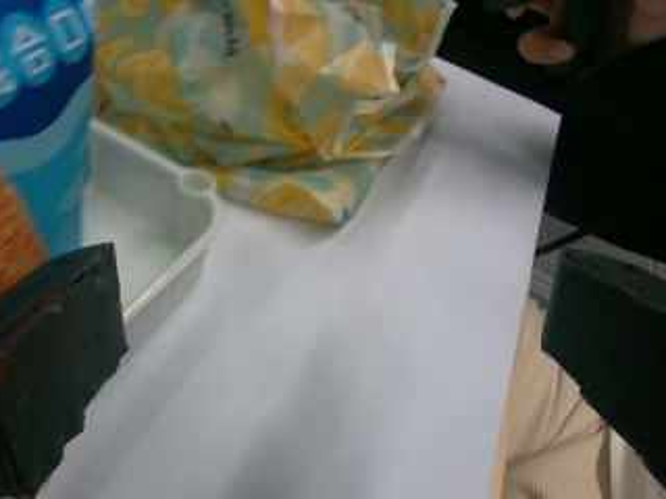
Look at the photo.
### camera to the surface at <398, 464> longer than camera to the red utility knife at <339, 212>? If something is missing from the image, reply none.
none

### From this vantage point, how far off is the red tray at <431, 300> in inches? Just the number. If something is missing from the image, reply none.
none

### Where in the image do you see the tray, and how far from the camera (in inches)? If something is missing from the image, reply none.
<163, 227>, 8.1 inches

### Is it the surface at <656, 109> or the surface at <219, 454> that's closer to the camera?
surface at <219, 454>

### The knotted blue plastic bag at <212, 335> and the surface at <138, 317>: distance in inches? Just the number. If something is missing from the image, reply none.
none

